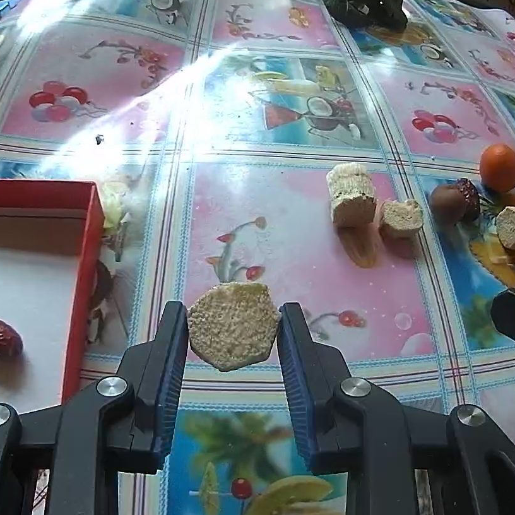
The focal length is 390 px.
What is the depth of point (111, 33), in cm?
30.3
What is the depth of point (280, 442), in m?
0.147
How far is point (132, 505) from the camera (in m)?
0.126
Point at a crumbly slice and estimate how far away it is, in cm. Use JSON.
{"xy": [233, 322], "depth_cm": 11.1}
